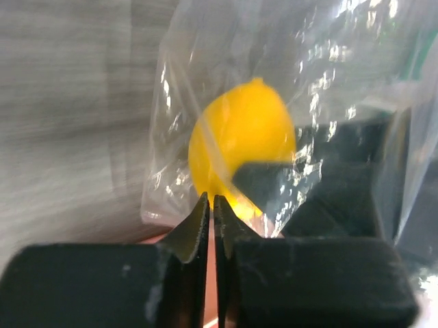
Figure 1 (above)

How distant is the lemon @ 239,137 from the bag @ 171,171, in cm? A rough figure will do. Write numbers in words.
Six centimetres

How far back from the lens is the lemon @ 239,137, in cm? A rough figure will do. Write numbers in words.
Fifteen centimetres

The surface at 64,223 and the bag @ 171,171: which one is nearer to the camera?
The surface at 64,223

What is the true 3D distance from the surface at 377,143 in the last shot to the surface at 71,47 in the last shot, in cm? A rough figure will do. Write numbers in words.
Seventeen centimetres

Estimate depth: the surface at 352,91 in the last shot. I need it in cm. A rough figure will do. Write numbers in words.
Twenty-three centimetres

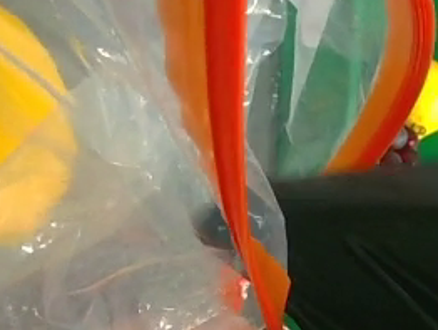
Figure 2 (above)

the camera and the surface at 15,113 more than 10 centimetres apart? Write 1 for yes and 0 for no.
1

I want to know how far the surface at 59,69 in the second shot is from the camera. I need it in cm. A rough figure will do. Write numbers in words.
Twenty-seven centimetres

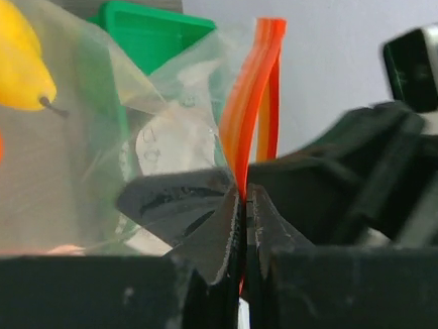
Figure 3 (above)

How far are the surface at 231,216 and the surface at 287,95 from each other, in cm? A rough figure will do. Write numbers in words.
Fifty-seven centimetres

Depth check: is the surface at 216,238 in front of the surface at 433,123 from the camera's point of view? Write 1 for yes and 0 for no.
1

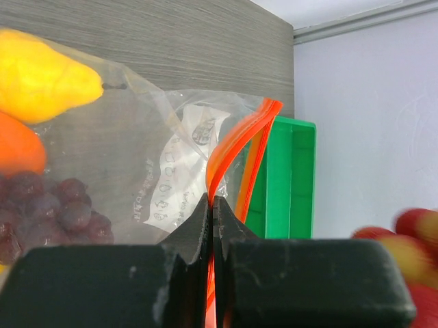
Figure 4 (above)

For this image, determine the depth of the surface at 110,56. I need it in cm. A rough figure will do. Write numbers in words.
Thirty-two centimetres

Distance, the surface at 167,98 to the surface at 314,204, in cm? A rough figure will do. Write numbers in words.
Forty-eight centimetres

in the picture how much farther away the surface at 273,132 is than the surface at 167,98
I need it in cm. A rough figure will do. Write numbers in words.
Twenty-four centimetres

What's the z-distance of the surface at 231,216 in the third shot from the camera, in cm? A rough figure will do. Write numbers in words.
Eleven centimetres

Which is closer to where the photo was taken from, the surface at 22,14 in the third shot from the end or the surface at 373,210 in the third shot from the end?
The surface at 373,210 in the third shot from the end

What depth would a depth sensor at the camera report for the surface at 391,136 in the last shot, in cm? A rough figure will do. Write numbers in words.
Sixty-three centimetres

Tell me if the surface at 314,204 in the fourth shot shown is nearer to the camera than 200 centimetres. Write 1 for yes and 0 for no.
1

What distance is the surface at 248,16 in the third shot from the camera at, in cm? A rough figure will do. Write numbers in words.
Sixty-four centimetres

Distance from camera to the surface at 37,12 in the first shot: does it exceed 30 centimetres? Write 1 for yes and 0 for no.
0

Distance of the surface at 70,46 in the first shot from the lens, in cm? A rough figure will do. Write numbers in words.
Twelve centimetres

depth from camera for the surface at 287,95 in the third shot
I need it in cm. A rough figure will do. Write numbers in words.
Sixty-six centimetres

